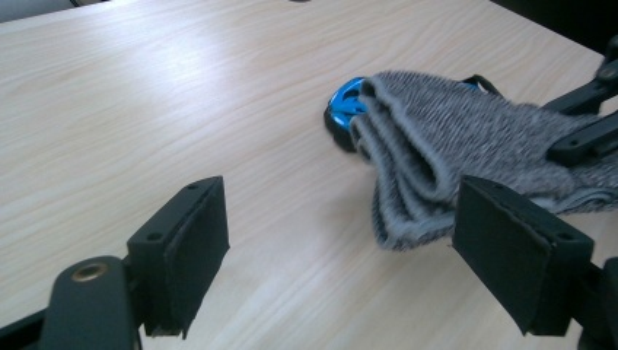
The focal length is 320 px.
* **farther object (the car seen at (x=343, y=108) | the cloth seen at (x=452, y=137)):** The car.
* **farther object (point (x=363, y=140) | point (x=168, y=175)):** Point (x=168, y=175).
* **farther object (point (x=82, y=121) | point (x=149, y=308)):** Point (x=82, y=121).
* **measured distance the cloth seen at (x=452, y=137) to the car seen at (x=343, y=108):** 11.2cm.
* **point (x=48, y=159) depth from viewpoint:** 22.0cm.
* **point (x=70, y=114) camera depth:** 24.7cm.
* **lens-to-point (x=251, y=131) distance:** 25.7cm.
